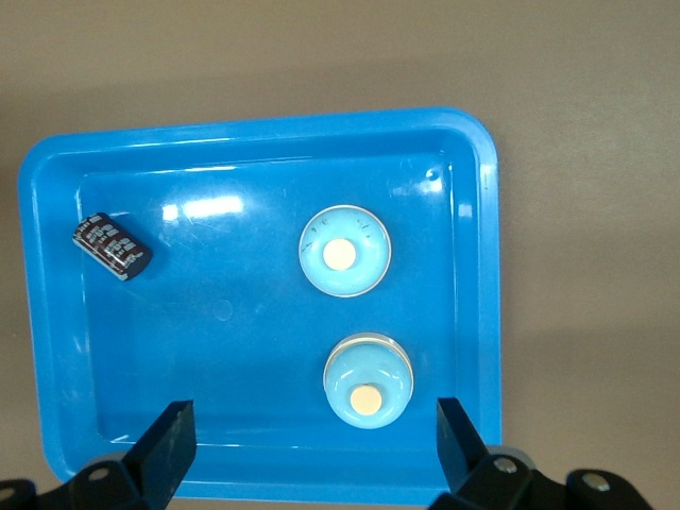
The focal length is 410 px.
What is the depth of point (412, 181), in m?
0.288
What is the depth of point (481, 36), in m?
0.279
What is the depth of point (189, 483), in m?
0.297
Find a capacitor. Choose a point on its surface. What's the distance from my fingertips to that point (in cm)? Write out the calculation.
Where the fingertips would meet: at (315, 406), depth ~ 16.4 cm
Capacitor: at (100, 236), depth ~ 28.8 cm
Ahead = object depth - fingertip depth = 28.8 - 16.4 = 12.4 cm
Right of the fingertips ~ -16.0 cm
Down from the fingertips ~ -7.4 cm
Total distance = sqrt(ahead**2 + right**2 + down**2) = sqrt(12.4**2 + (-16.0)**2 + (-7.4)**2) = 21.6 cm
